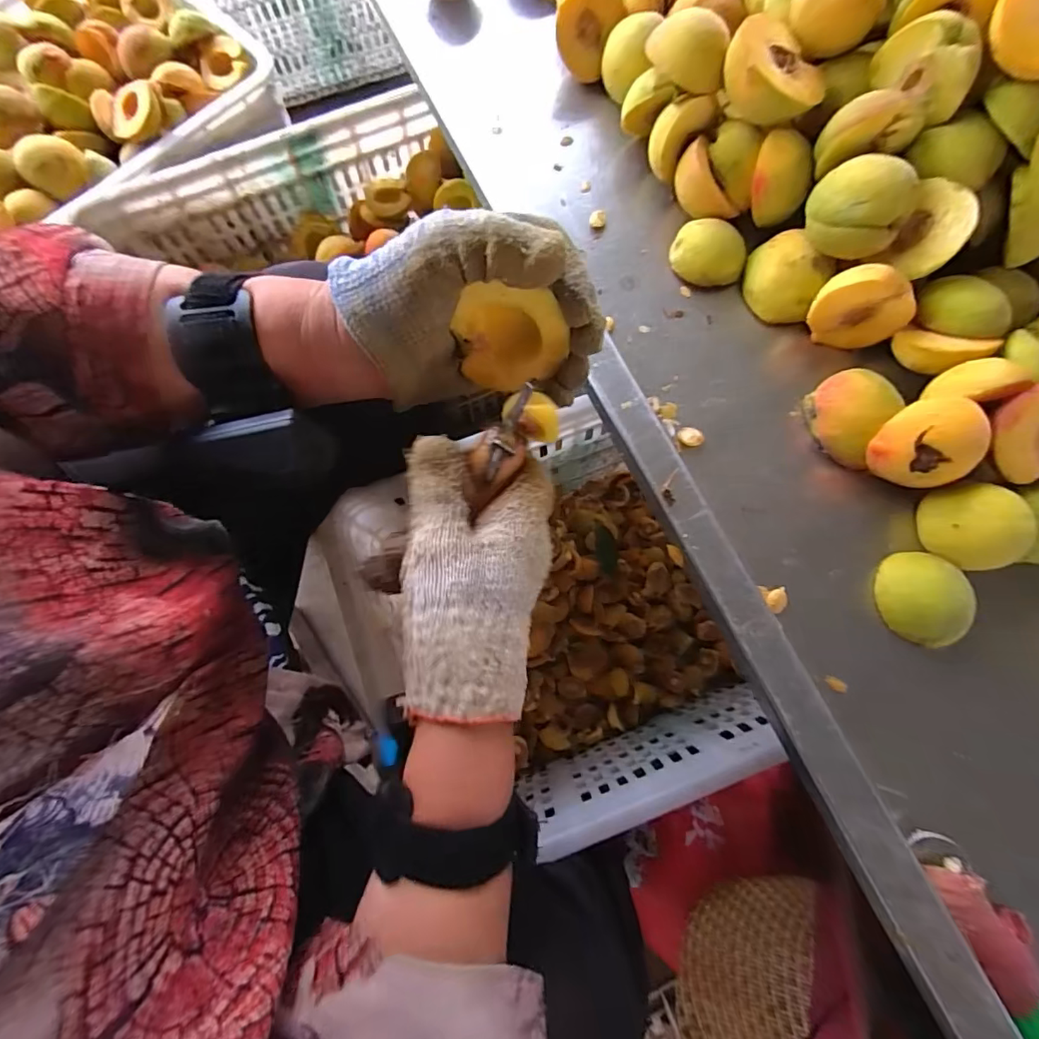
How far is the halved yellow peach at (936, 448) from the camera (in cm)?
32.9
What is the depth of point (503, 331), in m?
0.238
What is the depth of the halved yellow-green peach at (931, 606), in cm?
33.1
